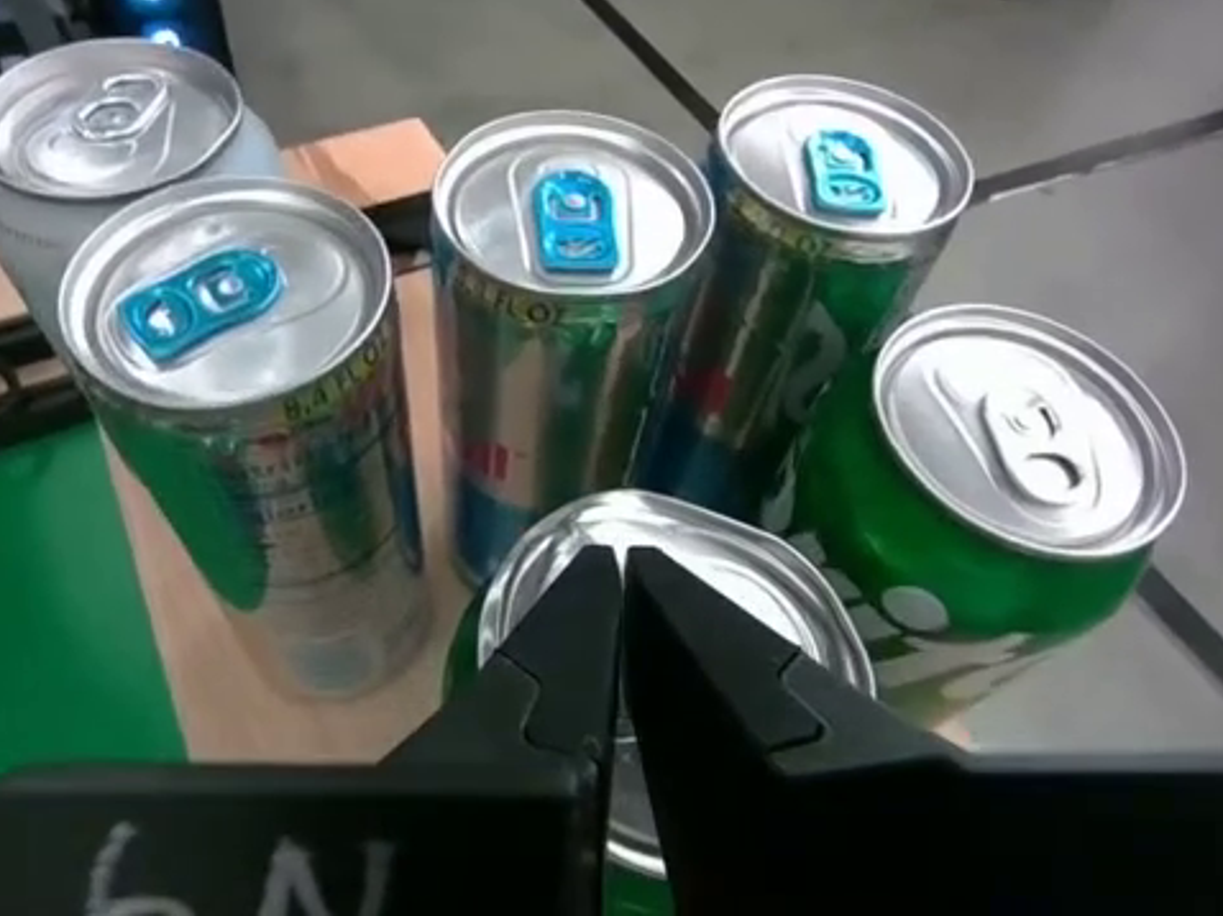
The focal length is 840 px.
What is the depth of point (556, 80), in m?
2.062
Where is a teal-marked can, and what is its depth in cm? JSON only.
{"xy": [843, 175], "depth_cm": 16.2}
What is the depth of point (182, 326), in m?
0.129
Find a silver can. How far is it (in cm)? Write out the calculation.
Location: (228, 310)
Endpoints: (120, 453), (405, 424)
Apparent size = sqrt((405 - 120)**2 + (453 - 424)**2) = 286 px
Real size ~ 4.8 cm
Distance from the camera = focal length * real size / apparent size = 840 * 4.8 / 286 = 14.1 cm
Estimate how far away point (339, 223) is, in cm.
14.2
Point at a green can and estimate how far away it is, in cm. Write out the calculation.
Location: (983, 489)
Endpoints: (883, 348), (1078, 636)
Apparent size = sqrt((1078 - 883)**2 + (636 - 348)**2) = 348 px
Real size ~ 5.9 cm
Distance from the camera = focal length * real size / apparent size = 840 * 5.9 / 348 = 14.2 cm
